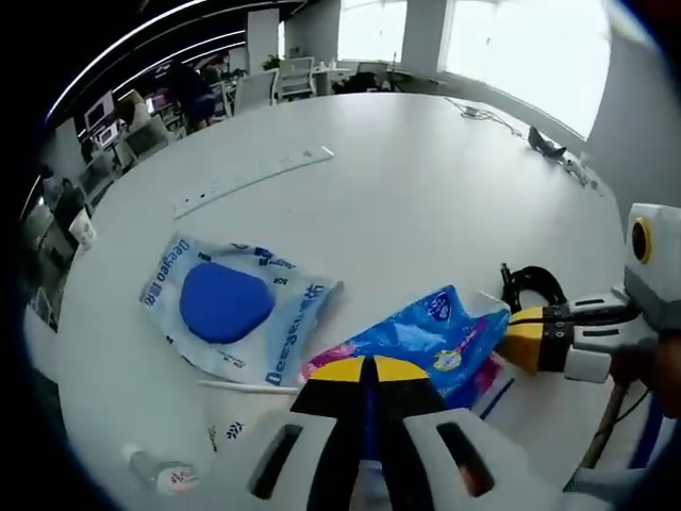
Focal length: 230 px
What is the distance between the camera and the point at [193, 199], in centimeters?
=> 28.5 centimeters
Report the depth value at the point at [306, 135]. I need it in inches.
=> 16.8 inches
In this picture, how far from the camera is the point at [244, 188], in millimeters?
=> 297 millimeters
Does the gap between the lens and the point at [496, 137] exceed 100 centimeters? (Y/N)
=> N
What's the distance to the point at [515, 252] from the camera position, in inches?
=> 9.5 inches
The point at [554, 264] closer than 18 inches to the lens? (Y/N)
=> Y
